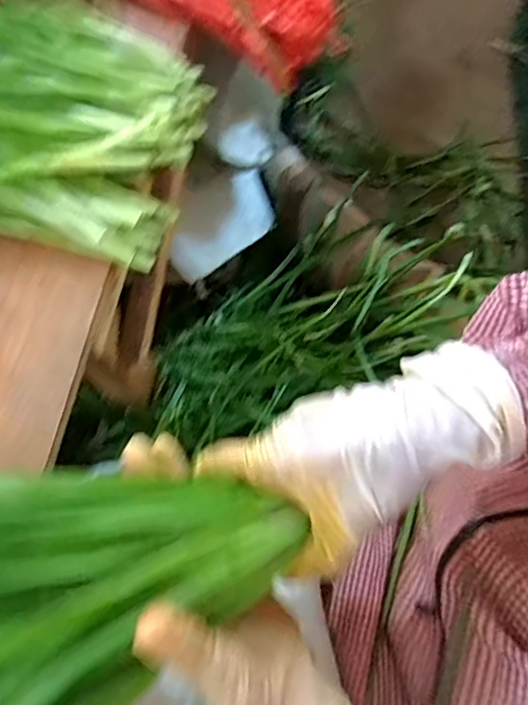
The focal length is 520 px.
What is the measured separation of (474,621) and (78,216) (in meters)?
0.35

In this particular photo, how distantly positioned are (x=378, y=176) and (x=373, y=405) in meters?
0.74

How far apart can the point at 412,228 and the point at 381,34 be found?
389 mm

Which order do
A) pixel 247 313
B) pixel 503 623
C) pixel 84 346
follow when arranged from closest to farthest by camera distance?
1. pixel 503 623
2. pixel 84 346
3. pixel 247 313

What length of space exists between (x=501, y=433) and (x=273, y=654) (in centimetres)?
15.0

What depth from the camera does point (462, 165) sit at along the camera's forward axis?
0.90m

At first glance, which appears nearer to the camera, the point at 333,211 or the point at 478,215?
the point at 333,211

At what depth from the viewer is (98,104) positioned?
36.8 cm

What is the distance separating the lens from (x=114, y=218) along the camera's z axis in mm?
343

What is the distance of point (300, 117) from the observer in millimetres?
936

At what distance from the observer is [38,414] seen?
1.053 feet

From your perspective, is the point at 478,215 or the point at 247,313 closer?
the point at 247,313

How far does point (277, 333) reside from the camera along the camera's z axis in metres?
0.62

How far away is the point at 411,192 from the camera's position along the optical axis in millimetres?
909

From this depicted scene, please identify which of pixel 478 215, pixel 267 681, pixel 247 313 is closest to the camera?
pixel 267 681

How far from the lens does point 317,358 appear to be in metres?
0.60

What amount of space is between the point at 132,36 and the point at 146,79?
47mm

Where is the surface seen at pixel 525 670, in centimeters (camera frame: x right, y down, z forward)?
(14.0, 17.0, 27.9)

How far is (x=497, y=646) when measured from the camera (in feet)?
0.95

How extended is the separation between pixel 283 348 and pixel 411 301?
0.491 ft

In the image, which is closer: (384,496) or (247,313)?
(384,496)

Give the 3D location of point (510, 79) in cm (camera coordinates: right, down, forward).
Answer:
(43.4, -47.8, 95.7)

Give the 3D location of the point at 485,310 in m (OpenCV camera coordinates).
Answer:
(0.129, -0.024, 0.311)
